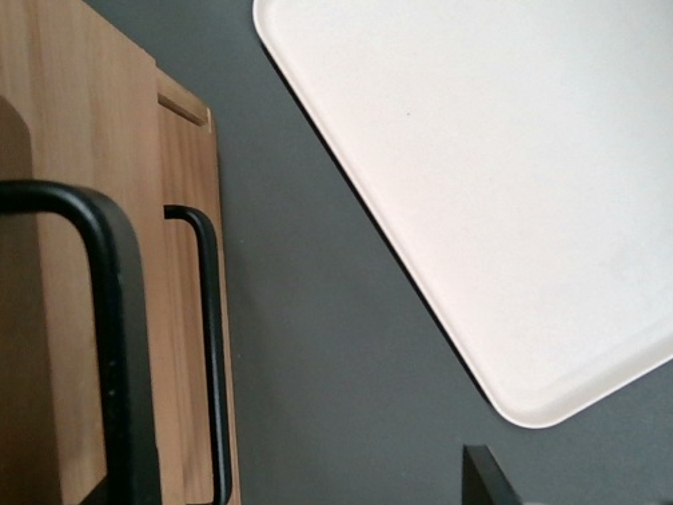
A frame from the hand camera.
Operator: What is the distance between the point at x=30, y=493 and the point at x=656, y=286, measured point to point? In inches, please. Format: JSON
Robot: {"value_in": 15}
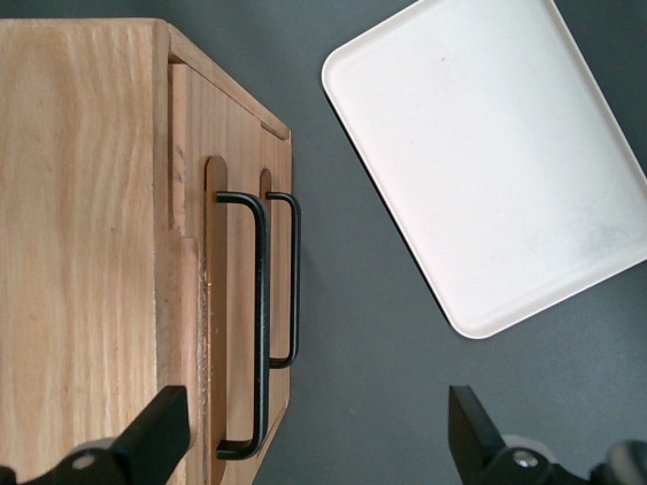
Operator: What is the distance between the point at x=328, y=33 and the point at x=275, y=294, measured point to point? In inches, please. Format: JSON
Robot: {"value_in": 12}
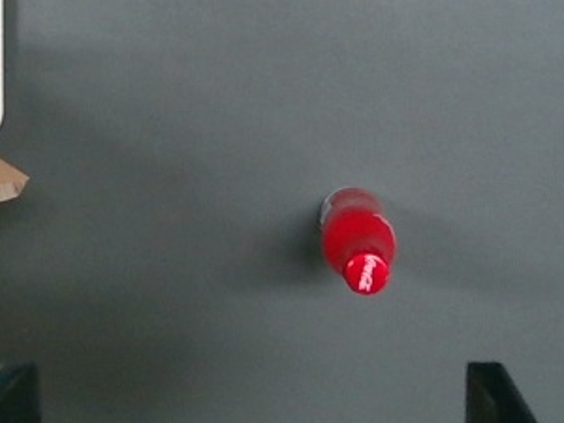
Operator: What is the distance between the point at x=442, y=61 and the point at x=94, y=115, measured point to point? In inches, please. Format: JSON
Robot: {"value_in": 12}
